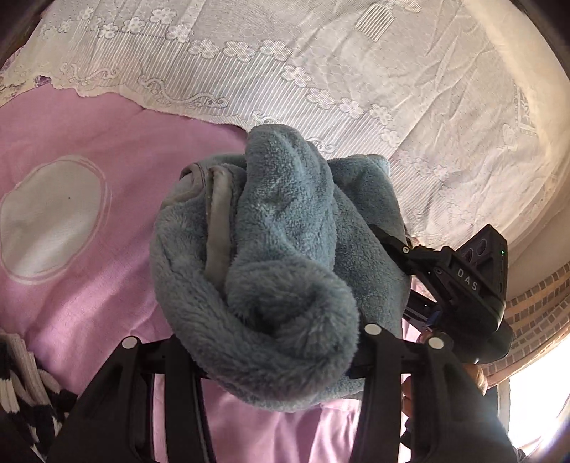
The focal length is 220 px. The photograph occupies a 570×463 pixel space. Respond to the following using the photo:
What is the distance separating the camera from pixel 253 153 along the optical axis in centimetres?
10.3

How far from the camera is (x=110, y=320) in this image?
0.435 ft

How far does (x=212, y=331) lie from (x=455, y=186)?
597mm

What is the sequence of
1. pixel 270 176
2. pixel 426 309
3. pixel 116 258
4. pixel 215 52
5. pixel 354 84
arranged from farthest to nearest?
pixel 354 84, pixel 215 52, pixel 426 309, pixel 116 258, pixel 270 176

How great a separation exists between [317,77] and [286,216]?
34.7 centimetres

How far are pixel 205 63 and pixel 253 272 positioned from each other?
37.1cm

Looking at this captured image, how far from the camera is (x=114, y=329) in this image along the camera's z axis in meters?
0.13

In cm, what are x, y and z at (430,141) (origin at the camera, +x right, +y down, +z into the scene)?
(32.8, -20.3, 37.2)

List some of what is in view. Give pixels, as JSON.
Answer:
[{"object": "lace cover", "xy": [321, 71]}, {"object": "pink sheet", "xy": [89, 267]}]

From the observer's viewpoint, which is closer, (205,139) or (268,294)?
(268,294)

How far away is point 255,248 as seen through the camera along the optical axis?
0.08 meters

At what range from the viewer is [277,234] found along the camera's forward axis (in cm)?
8.4

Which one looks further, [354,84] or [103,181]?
[354,84]

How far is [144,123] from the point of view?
0.24m

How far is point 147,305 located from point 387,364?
0.19 metres

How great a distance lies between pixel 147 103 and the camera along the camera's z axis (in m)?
0.26

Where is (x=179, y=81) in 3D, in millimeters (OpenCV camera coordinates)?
(-172, -256, 273)

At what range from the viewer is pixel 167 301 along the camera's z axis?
0.239ft
